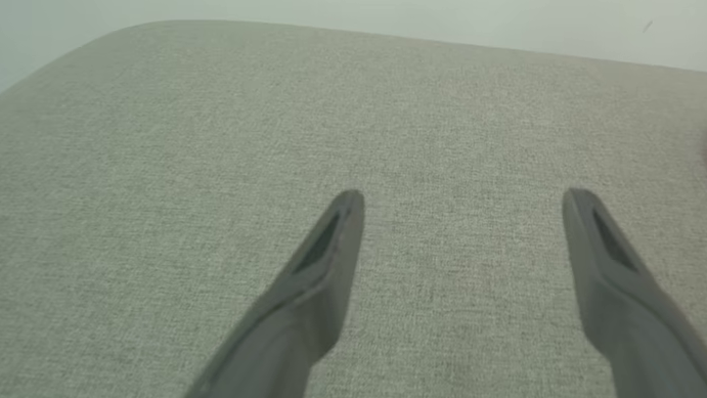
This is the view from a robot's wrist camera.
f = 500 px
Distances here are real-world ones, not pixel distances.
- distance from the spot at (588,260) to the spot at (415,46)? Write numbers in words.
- sixteen inches
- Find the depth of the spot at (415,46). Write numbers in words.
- eighteen inches
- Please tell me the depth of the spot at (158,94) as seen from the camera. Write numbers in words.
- fourteen inches
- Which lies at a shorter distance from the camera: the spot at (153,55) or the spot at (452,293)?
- the spot at (452,293)
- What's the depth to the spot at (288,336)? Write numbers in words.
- three inches
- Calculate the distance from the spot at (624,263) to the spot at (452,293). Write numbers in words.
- six inches
